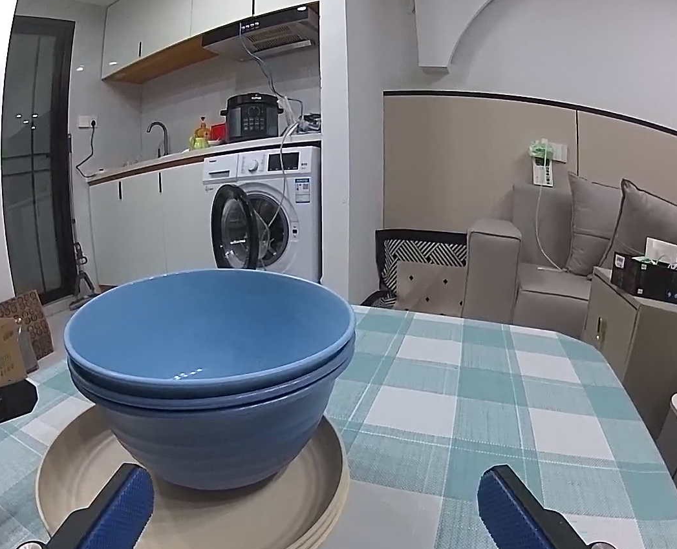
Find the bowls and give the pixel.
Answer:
[209,377]

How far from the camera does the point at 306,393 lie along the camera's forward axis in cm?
16.7

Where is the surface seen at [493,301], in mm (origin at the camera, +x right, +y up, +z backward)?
(533, -75, -1299)

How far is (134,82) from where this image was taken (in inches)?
103.05

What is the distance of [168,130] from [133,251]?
1.002m

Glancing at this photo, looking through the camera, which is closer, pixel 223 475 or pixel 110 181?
pixel 223 475

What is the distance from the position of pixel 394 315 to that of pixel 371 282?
1.480 m

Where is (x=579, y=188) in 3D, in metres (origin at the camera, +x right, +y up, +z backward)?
(1.069, 0.438, -1.519)

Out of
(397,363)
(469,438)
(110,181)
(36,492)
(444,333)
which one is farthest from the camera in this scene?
(110,181)

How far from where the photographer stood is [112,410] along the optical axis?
0.144 m

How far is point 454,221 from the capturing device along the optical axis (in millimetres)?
2040

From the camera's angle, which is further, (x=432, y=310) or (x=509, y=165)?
(x=432, y=310)

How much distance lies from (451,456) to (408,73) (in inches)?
85.75

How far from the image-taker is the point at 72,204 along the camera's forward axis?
89.62 inches

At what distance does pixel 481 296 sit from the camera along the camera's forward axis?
1311 millimetres

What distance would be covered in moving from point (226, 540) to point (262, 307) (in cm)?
16.3

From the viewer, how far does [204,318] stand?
0.930 ft

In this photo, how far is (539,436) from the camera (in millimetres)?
288
